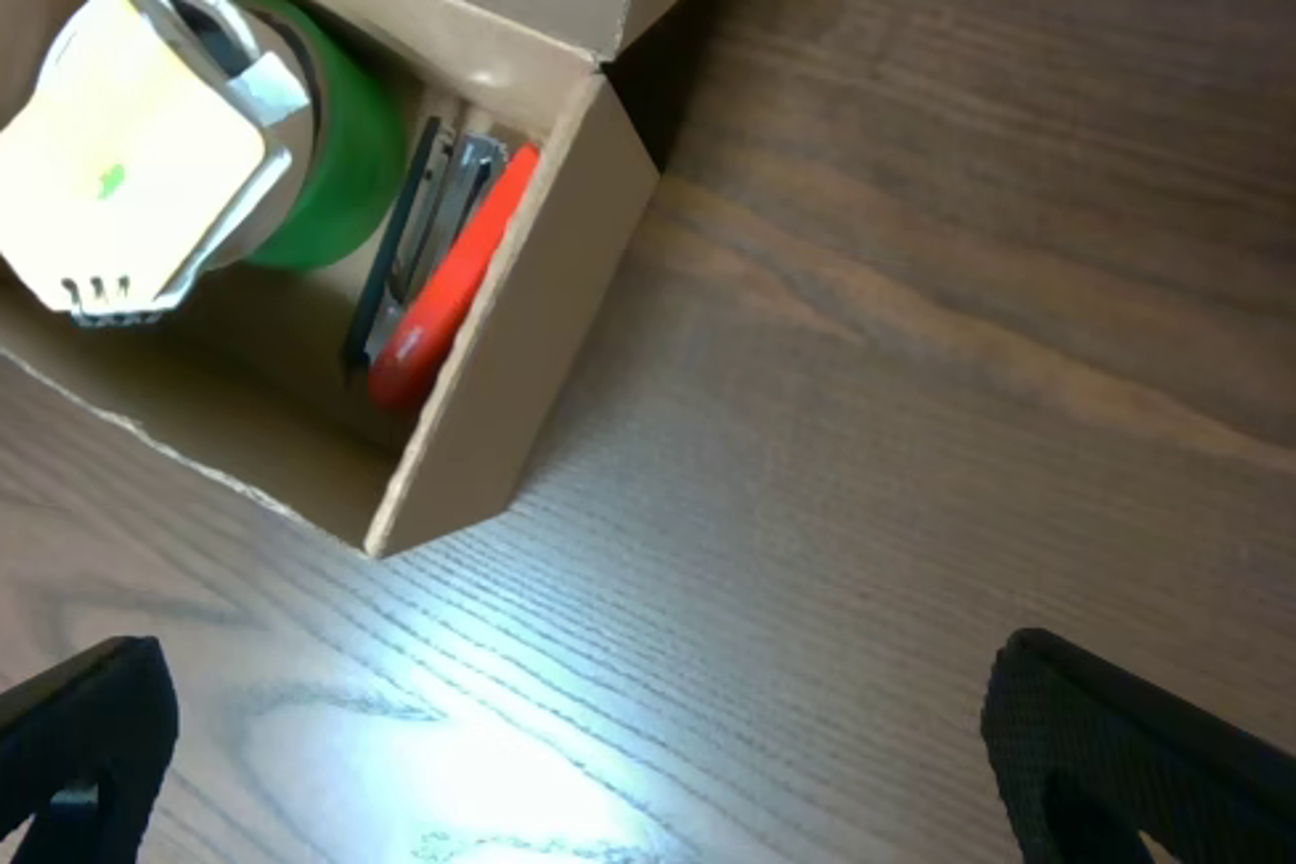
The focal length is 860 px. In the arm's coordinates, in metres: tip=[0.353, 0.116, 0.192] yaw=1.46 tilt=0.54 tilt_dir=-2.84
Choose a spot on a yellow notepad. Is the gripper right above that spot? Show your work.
Yellow notepad: pixel (99, 186)
Where the gripper would land: (715, 522)
Offset right in the image ≈ -0.149 m
Offset up in the image ≈ 0.093 m
Image right, in the arm's axes = (cos(yaw), sin(yaw)) = (cos(1.46), sin(1.46)) = (0.111, 0.994)
Image up, in the arm's axes = (-sin(yaw), cos(yaw)) = (-0.994, 0.111)
Move = offset right * image right + offset up * image up = -0.149 * (0.111, 0.994) + 0.093 * (-0.994, 0.111) = (-0.109, -0.138) m
New position = tip + move = (0.353, 0.116) + (-0.109, -0.138) = (0.244, -0.022) m
Distance to move = sqrt((-0.109)^2 + (-0.138)^2) = 0.176 m
Lined up (within 0.02 m)? 0.176 >= 0.02, so no
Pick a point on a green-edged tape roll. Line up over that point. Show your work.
Green-edged tape roll: pixel (353, 178)
Where the gripper would land: (715, 522)
Offset right in the image ≈ -0.115 m
Offset up in the image ≈ 0.114 m
Image right, in the arm's axes = (cos(yaw), sin(yaw)) = (cos(1.46), sin(1.46)) = (0.111, 0.994)
Image up, in the arm's axes = (-sin(yaw), cos(yaw)) = (-0.994, 0.111)
Move = offset right * image right + offset up * image up = -0.115 * (0.111, 0.994) + 0.114 * (-0.994, 0.111) = (-0.126, -0.102) m
New position = tip + move = (0.353, 0.116) + (-0.126, -0.102) = (0.227, 0.014) m
Distance to move = sqrt((-0.126)^2 + (-0.102)^2) = 0.162 m
Lined up already (within 0.02 m)? 0.162 >= 0.02, so no
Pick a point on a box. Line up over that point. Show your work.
Box: pixel (494, 1)
Where the gripper would land: (715, 522)
Offset right in the image ≈ -0.043 m
Offset up in the image ≈ 0.134 m
Image right, in the arm's axes = (cos(yaw), sin(yaw)) = (cos(1.46), sin(1.46)) = (0.111, 0.994)
Image up, in the arm's axes = (-sin(yaw), cos(yaw)) = (-0.994, 0.111)
Move = offset right * image right + offset up * image up = -0.043 * (0.111, 0.994) + 0.134 * (-0.994, 0.111) = (-0.138, -0.028) m
New position = tip + move = (0.353, 0.116) + (-0.138, -0.028) = (0.215, 0.088) m
Distance to move = sqrt((-0.138)^2 + (-0.028)^2) = 0.141 m
Lined up already (within 0.02 m)? 0.141 >= 0.02, so no
